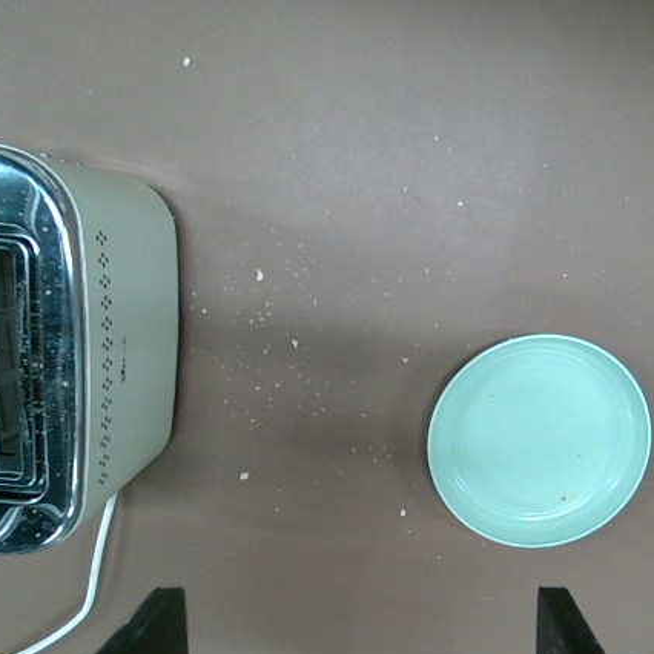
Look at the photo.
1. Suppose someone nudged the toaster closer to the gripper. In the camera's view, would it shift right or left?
Right.
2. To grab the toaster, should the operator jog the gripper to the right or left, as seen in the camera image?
Left.
